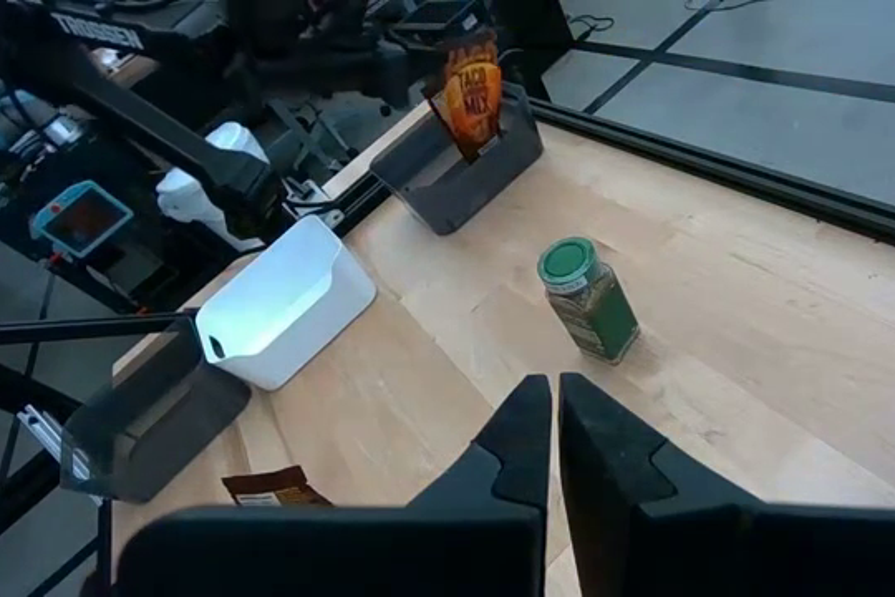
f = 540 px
| the green-lidded jar at (584, 291) width across | 52 millimetres. |
